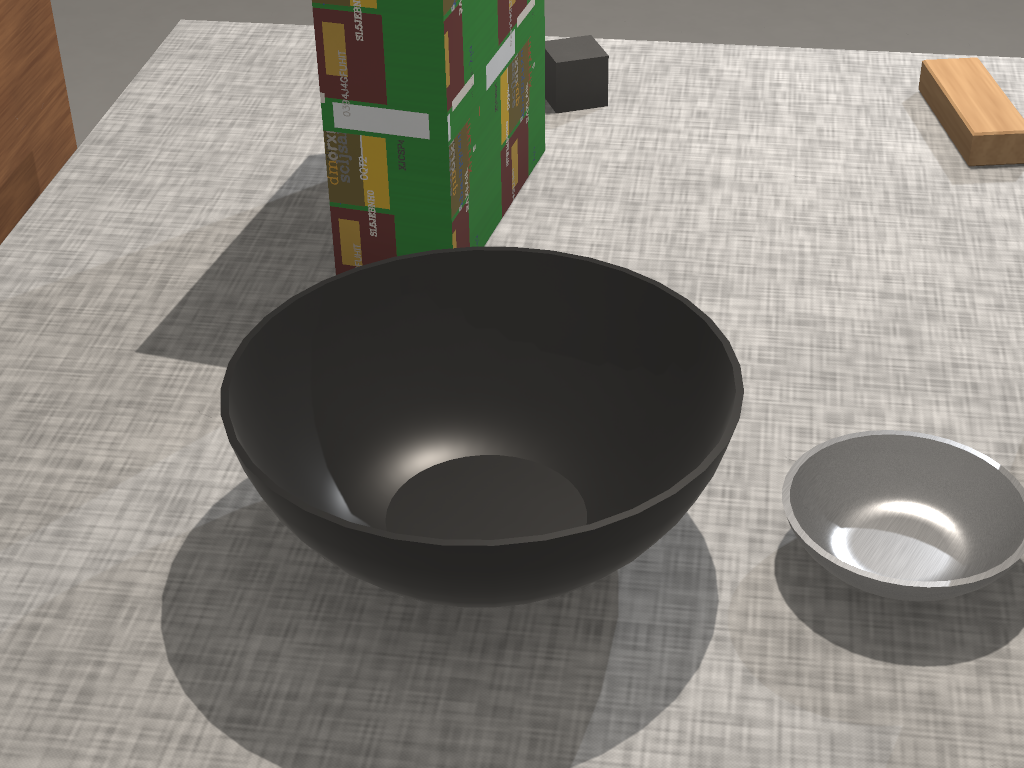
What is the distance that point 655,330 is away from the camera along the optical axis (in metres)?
0.676

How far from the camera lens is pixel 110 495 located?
0.680 m

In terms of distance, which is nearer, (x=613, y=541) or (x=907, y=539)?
(x=613, y=541)

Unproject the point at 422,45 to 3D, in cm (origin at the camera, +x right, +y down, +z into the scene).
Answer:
(-4.0, -15.0, 73.5)

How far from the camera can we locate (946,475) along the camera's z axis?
659mm

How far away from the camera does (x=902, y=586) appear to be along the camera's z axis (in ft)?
1.938

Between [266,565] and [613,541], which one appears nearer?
[613,541]

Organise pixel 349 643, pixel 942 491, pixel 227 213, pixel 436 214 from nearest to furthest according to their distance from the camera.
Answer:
pixel 349 643
pixel 942 491
pixel 436 214
pixel 227 213

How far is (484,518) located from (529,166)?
297 mm

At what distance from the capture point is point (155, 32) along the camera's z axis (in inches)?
128.16

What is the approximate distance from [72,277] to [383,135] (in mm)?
179

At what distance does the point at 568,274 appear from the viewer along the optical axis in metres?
0.695

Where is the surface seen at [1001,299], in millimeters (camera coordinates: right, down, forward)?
(234, -40, 793)

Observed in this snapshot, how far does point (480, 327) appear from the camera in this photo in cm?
70.6

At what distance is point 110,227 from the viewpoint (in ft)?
2.835

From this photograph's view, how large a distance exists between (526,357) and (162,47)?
1.524 ft

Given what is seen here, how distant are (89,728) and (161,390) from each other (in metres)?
0.204
